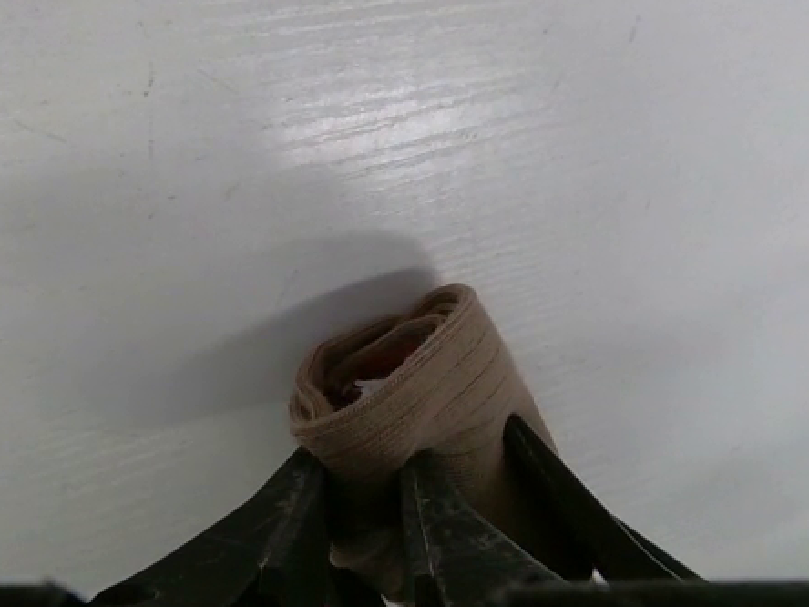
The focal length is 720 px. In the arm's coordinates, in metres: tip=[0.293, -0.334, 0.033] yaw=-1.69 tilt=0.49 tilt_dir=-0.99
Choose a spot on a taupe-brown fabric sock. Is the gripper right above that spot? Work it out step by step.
Taupe-brown fabric sock: pixel (421, 378)
Where the gripper would land: (365, 456)
Gap right in the image: about 0.011 m
Gap up in the image: about 0.018 m
Image right, in the arm's axes = (cos(yaw), sin(yaw)) = (cos(-1.69), sin(-1.69)) = (-0.119, -0.993)
Image up, in the arm's axes = (-sin(yaw), cos(yaw)) = (0.993, -0.119)
Move = gap right * image right + gap up * image up = 0.011 * (-0.119, -0.993) + 0.018 * (0.993, -0.119) = (0.017, -0.013) m
New position = tip + move = (0.293, -0.334) + (0.017, -0.013) = (0.310, -0.347) m
Distance to move = sqrt(0.017^2 + (-0.013)^2) = 0.021 m
Lined up (within 0.02 m)? 0.021 >= 0.02, so no
